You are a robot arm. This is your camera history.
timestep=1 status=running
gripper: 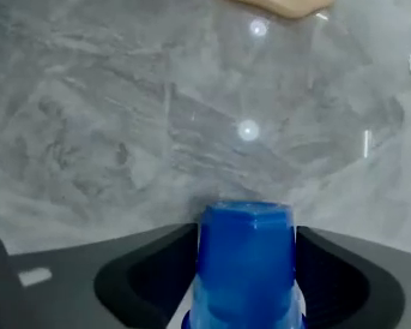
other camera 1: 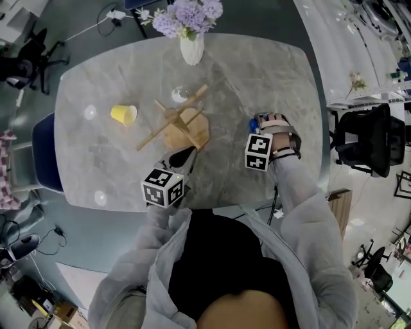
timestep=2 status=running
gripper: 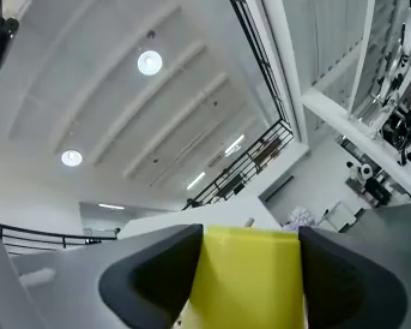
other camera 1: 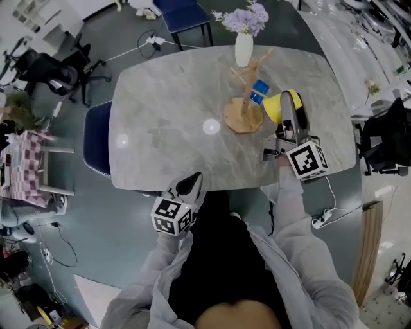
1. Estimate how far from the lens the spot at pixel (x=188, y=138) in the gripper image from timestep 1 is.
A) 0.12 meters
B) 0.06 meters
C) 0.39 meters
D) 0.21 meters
A) 0.12 meters
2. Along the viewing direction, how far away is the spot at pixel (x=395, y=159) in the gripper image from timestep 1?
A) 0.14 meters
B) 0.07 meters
A) 0.14 meters
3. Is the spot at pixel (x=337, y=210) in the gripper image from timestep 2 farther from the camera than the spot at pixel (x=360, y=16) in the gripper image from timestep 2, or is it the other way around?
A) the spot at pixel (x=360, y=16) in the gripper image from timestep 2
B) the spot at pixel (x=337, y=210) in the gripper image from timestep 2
B) the spot at pixel (x=337, y=210) in the gripper image from timestep 2
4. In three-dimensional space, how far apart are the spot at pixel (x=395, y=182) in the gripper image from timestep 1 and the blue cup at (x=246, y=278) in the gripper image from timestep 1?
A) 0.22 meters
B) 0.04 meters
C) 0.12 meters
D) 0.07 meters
A) 0.22 meters
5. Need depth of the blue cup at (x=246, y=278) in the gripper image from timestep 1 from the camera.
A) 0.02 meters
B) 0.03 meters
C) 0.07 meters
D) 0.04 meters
C) 0.07 meters
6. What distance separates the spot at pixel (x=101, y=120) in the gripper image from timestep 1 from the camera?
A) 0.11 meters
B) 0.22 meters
A) 0.11 meters
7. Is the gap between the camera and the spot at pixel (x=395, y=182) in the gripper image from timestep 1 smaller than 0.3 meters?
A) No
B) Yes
B) Yes
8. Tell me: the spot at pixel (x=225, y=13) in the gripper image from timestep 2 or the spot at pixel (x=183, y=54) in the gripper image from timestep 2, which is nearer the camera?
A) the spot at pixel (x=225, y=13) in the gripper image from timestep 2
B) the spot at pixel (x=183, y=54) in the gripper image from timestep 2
A) the spot at pixel (x=225, y=13) in the gripper image from timestep 2
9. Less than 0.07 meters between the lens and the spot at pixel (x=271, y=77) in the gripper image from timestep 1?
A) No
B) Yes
A) No
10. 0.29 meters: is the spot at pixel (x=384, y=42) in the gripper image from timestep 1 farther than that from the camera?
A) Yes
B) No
B) No
